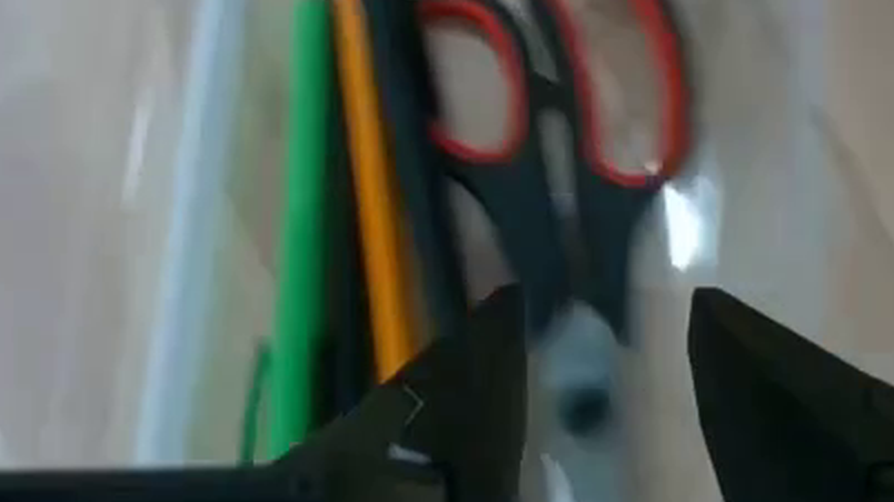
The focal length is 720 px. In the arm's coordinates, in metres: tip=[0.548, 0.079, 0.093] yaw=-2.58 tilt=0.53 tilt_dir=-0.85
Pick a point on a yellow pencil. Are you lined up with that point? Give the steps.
Yellow pencil: pixel (368, 165)
Spot straight below the gripper: (613, 319)
Offset right in the image ≈ -0.056 m
Offset up in the image ≈ 0.035 m
Image right, in the arm's axes = (cos(yaw), sin(yaw)) = (cos(-2.58), sin(-2.58)) = (-0.846, -0.533)
Image up, in the arm's axes = (-sin(yaw), cos(yaw)) = (0.533, -0.846)
Move = offset right × image right + offset up × image up = -0.056 × (-0.846, -0.533) + 0.035 × (0.533, -0.846) = (0.066, 0.000) m
Target = tip + move = (0.548, 0.079) + (0.066, 0.000) = (0.614, 0.079) m
Length of the move = √(0.066² + 0.000²) = 0.066 m
Lined up (within 0.02 m)? 0.066 ≥ 0.02, so no
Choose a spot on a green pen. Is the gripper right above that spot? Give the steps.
Green pen: pixel (301, 207)
Spot straight below the gripper: (613, 319)
Offset right in the image ≈ -0.073 m
Offset up in the image ≈ 0.026 m
Image right, in the arm's axes = (cos(yaw), sin(yaw)) = (cos(-2.58), sin(-2.58)) = (-0.846, -0.533)
Image up, in the arm's axes = (-sin(yaw), cos(yaw)) = (0.533, -0.846)
Move = offset right × image right + offset up × image up = -0.073 × (-0.846, -0.533) + 0.026 × (0.533, -0.846) = (0.076, 0.017) m
Target = tip + move = (0.548, 0.079) + (0.076, 0.017) = (0.624, 0.096) m
Length of the move = √(0.076² + 0.017²) = 0.078 m
Lined up (within 0.02 m)? 0.078 ≥ 0.02, so no
